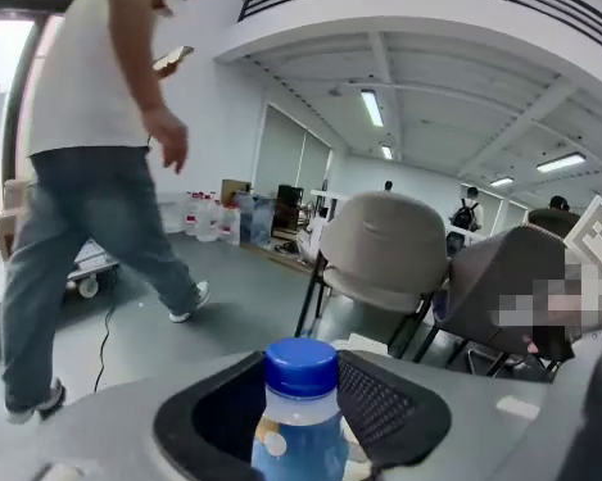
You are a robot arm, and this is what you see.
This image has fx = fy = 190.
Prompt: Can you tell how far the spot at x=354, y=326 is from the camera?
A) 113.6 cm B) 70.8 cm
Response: A

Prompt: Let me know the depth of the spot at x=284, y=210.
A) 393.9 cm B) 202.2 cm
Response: A

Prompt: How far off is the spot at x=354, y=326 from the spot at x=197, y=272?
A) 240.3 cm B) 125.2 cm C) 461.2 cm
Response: B

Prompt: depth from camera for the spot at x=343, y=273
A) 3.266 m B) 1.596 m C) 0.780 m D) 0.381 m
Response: C

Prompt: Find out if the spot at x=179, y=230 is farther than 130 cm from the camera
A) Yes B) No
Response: A

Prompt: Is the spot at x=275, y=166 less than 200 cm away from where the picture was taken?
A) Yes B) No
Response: B

